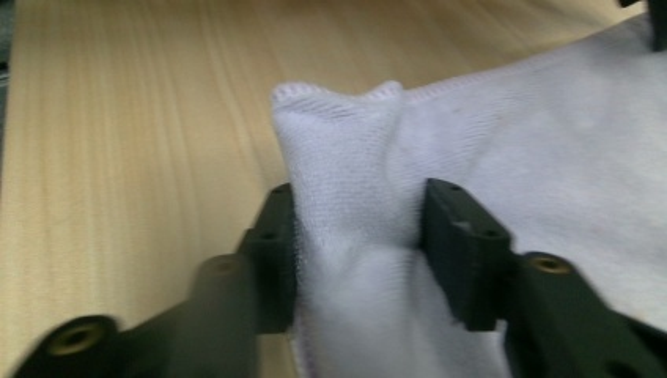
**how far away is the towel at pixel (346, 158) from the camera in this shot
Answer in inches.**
around 3.8 inches

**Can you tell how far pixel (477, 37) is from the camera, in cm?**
around 16.5 centimeters

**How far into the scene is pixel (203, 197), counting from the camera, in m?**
around 0.119 meters

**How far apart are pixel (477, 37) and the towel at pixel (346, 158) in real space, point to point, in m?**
around 0.116 meters

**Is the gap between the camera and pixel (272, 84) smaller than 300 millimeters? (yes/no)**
yes

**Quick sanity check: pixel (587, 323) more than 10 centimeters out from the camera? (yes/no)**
no

